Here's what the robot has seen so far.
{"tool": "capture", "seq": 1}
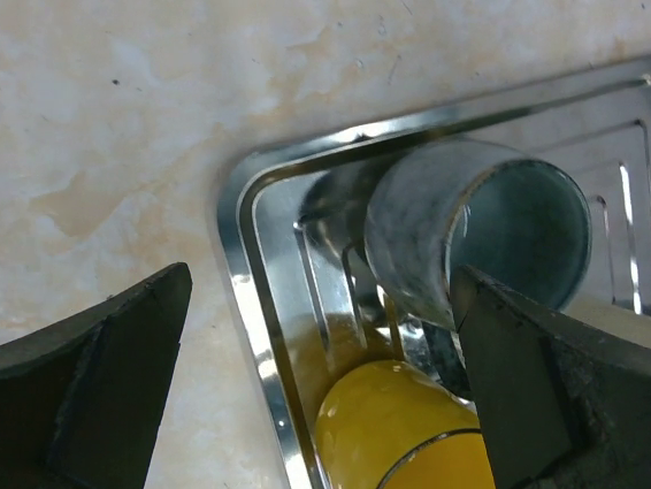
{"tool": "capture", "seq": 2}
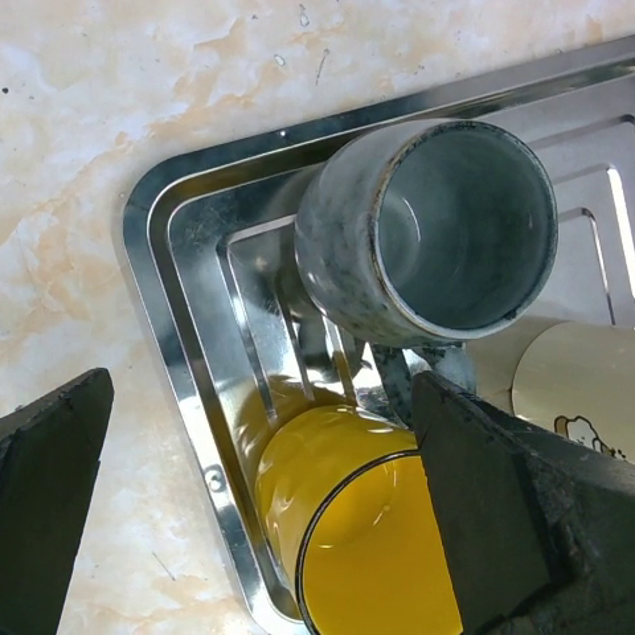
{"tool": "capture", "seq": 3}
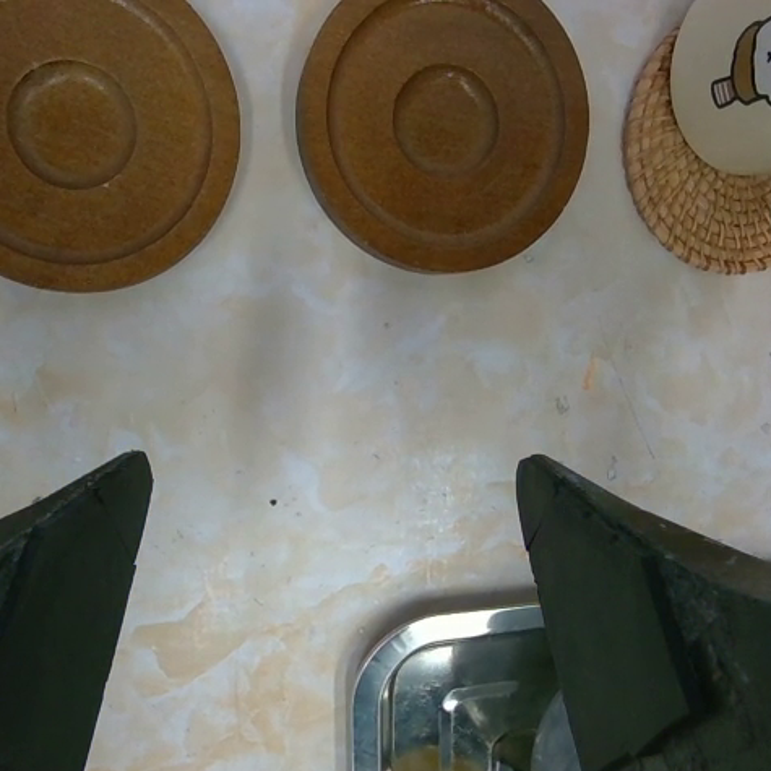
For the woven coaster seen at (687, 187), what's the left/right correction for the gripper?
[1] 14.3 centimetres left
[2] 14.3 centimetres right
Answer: 2
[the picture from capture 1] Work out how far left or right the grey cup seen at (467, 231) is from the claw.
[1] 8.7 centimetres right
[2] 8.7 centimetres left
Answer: 1
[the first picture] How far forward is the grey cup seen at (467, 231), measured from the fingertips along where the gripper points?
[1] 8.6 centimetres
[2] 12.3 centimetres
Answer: 1
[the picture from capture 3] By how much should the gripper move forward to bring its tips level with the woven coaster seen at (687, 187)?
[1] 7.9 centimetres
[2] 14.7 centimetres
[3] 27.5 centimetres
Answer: 2
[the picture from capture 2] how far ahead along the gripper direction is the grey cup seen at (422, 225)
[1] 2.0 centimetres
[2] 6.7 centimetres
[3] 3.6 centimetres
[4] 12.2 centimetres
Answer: 4
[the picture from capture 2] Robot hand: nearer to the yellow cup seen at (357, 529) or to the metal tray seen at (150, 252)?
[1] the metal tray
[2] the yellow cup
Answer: 1
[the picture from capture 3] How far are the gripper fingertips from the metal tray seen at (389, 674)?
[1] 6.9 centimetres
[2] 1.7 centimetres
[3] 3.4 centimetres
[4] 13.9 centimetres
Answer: 4
